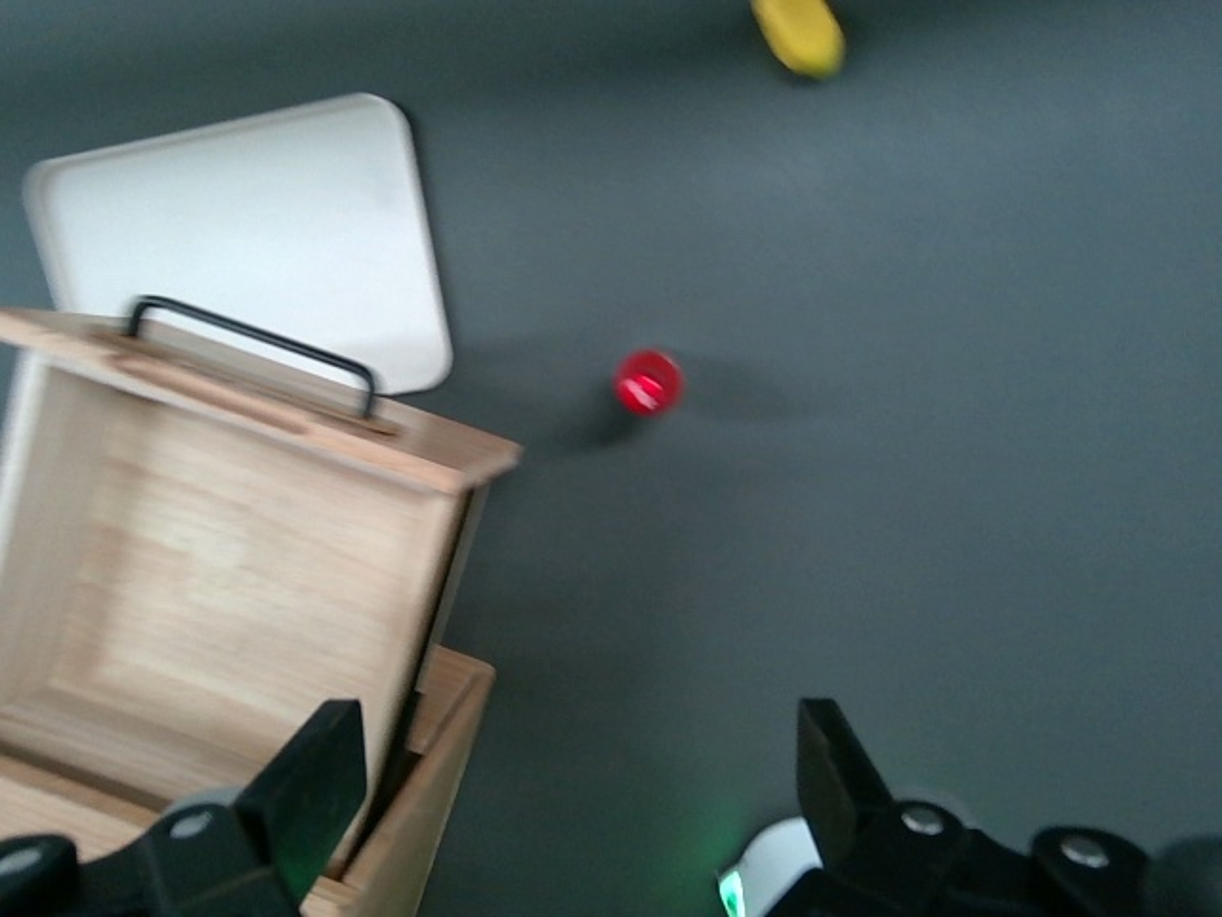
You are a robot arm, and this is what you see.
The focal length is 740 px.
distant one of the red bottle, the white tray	the white tray
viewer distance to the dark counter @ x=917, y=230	65 cm
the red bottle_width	6 cm
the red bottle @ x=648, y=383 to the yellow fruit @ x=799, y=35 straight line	31 cm
